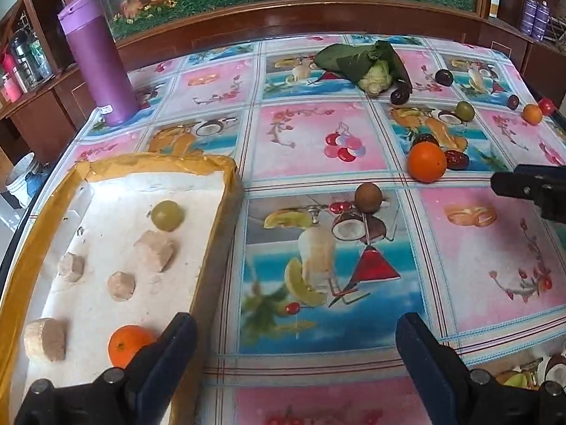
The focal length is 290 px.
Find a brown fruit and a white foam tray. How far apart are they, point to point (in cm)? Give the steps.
Brown fruit: at (368, 196), depth ≈ 20.8 cm
White foam tray: at (225, 176), depth ≈ 20.9 cm
Gap across the image ≈ 10.8 cm
Depth gap = 20.9 - 20.8 = 0.1 cm
Straight-line distance = √(gap across the image² + depth gap²) = √(10.8² + 0.1²) = 10.8 cm
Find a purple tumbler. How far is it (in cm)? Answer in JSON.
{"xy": [99, 59], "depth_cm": 27.5}
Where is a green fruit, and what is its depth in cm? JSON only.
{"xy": [167, 215], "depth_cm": 21.5}
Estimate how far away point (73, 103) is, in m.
0.971
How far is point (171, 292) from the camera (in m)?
0.196
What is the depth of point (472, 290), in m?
0.178
